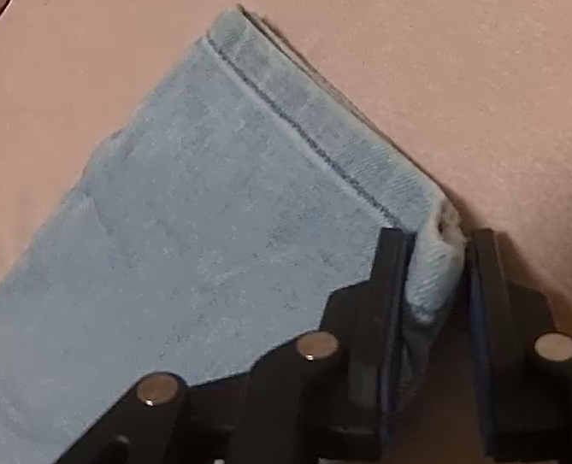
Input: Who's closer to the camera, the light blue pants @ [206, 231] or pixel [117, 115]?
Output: the light blue pants @ [206, 231]
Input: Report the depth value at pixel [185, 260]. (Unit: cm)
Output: approximately 16.6 cm
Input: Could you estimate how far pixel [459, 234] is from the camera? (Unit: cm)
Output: approximately 11.7 cm
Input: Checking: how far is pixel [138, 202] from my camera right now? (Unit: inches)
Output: approximately 7.5 in
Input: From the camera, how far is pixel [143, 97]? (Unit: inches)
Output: approximately 9.0 in
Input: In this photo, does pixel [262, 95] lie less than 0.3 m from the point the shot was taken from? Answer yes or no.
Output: yes
